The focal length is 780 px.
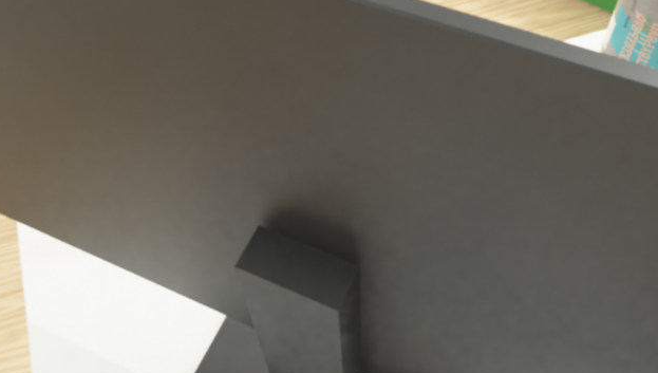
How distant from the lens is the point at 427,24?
21.9 centimetres

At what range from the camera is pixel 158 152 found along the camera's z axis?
37.0 centimetres

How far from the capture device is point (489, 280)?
1.074ft

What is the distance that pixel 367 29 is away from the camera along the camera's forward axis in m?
0.232

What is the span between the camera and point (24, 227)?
0.711 meters

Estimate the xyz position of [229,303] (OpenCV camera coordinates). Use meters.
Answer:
(-0.066, 0.078, 0.518)

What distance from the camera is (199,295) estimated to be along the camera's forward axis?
53.3cm

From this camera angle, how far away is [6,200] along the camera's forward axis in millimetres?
555

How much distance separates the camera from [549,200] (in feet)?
0.859

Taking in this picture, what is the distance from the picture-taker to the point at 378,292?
1.278ft
